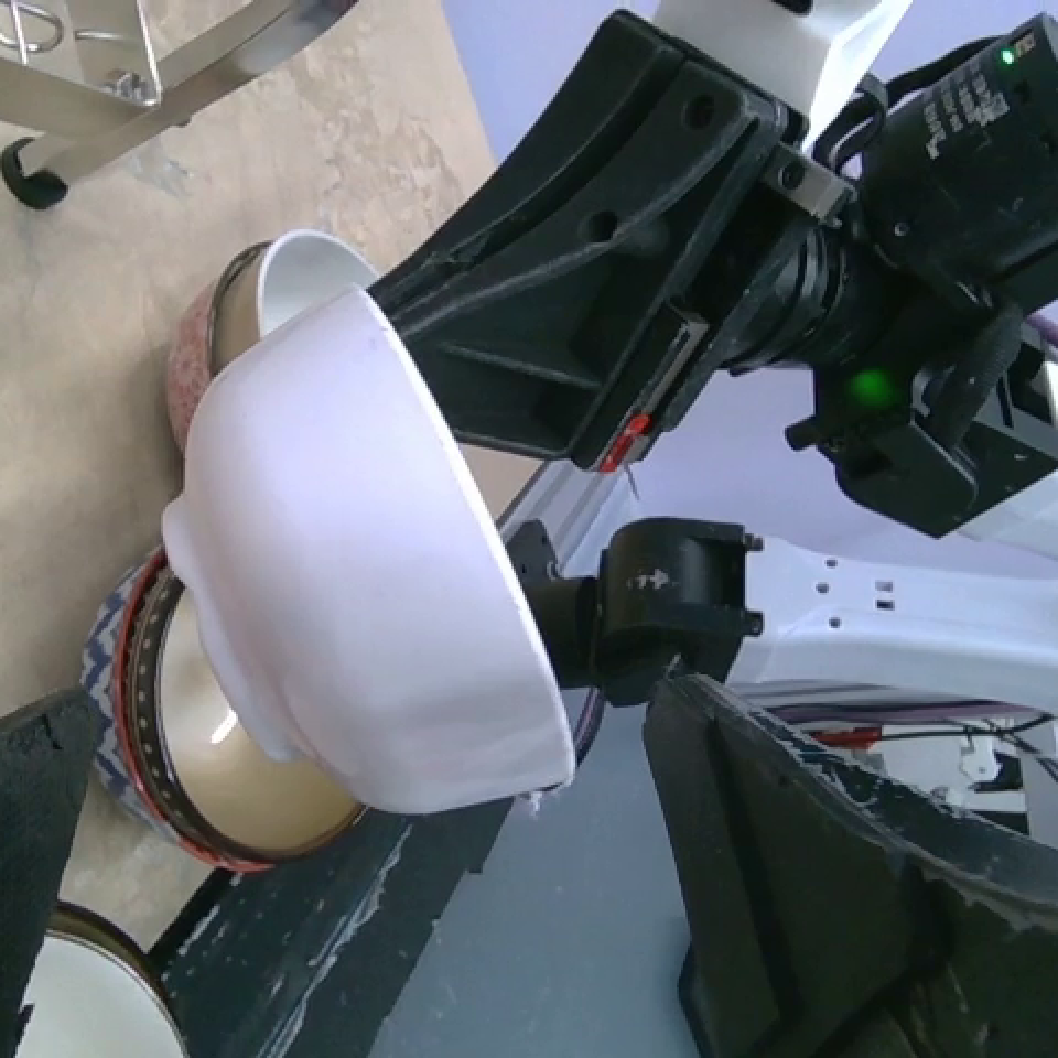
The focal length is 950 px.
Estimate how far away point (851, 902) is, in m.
0.08
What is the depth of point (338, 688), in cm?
15.5
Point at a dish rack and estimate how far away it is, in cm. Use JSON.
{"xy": [109, 87], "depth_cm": 28.5}
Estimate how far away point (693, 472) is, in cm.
78.5
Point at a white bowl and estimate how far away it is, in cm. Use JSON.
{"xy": [336, 549], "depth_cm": 15.1}
